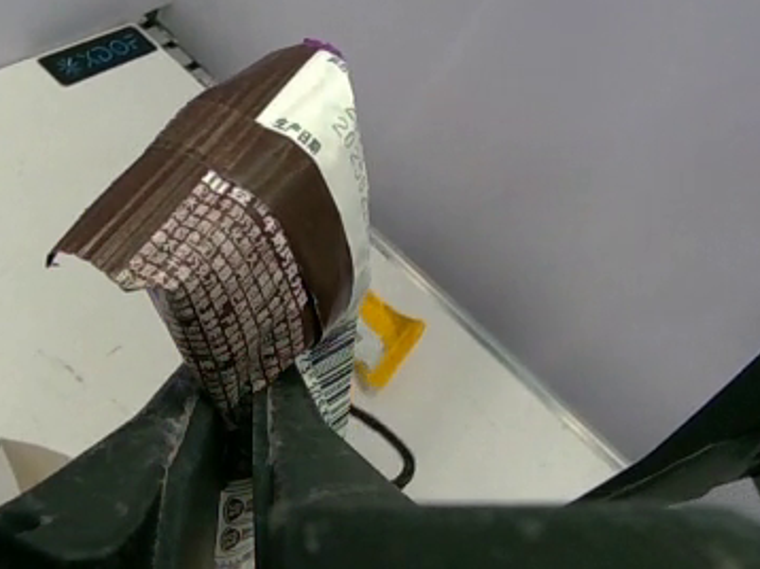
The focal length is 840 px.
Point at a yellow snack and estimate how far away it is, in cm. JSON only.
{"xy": [387, 334], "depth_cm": 59.3}
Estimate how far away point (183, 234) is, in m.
0.109
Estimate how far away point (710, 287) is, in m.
0.601
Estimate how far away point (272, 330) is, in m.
0.121
